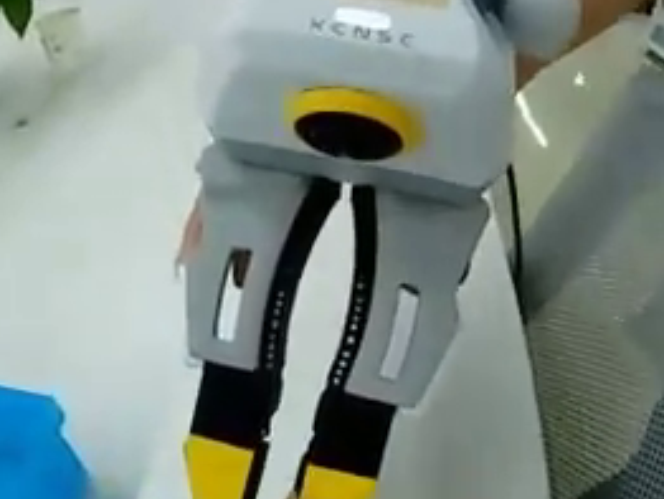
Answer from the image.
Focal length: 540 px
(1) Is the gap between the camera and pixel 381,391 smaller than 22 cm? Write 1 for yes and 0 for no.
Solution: 1
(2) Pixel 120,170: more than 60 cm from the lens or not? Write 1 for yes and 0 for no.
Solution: 0
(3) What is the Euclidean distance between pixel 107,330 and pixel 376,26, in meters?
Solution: The distance is about 0.269 m.
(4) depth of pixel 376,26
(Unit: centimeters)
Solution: That's 8.9 cm.
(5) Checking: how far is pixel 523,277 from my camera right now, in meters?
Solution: Roughly 0.353 m.
